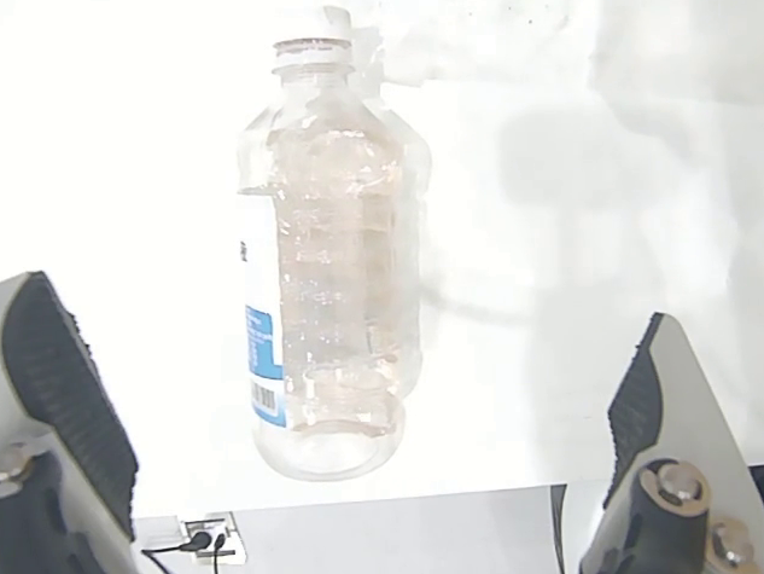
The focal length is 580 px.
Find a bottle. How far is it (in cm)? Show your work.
Pixel: (324, 173)
Endpoints: (241, 245), (395, 241)
Apparent size = sqrt((395 - 241)^2 + (245 - 241)^2) = 154 px
Physical size: about 6.3 cm
Depth = focal length * physical size / apparent size = 580 * 6.3 / 154 = 23.7 cm
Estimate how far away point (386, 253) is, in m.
0.241
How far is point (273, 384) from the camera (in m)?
0.224
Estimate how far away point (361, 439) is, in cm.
24.5
